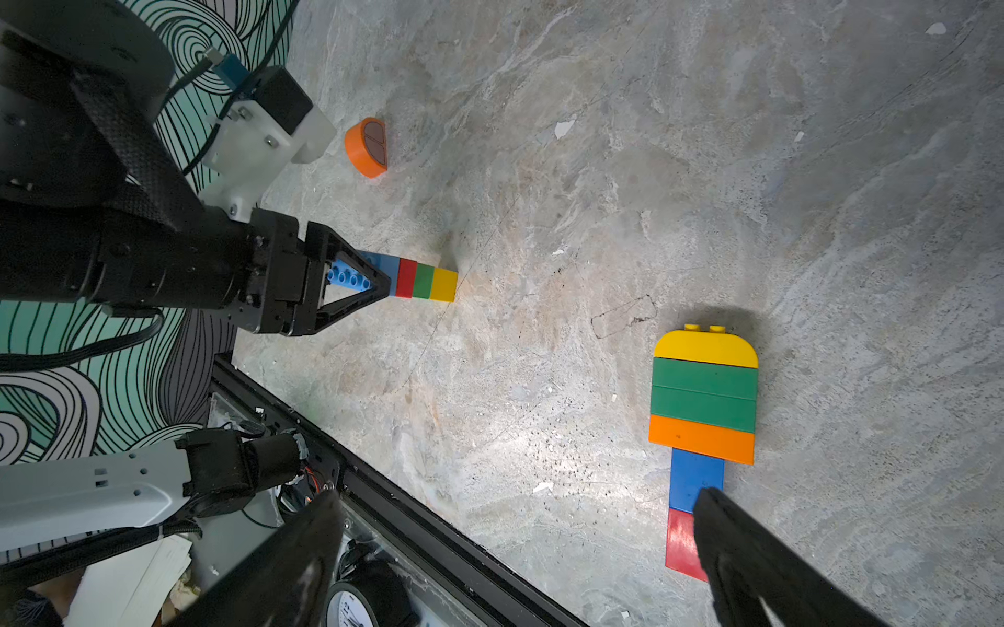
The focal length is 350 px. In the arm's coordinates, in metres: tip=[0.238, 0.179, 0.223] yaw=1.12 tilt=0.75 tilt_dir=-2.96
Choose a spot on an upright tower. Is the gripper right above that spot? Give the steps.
Upright tower: pixel (429, 281)
Spot straight below the gripper: (643, 408)
Gap right in the picture ~ -0.192 m
Gap up in the picture ~ 0.107 m
Picture right, in the arm's axes = (cos(yaw), sin(yaw)) = (cos(1.12), sin(1.12)) = (0.436, 0.900)
Picture up, in the arm's axes = (-sin(yaw), cos(yaw)) = (-0.900, 0.436)
Move = gap right * picture right + gap up * picture up = -0.192 * (0.436, 0.900) + 0.107 * (-0.900, 0.436) = (-0.180, -0.126) m
New position = tip + move = (0.238, 0.179) + (-0.180, -0.126) = (0.058, 0.053) m
Length of the move = sqrt((-0.180)**2 + (-0.126)**2) = 0.220 m
Lined up (within 0.02 m)? 0.220 >= 0.02, so no
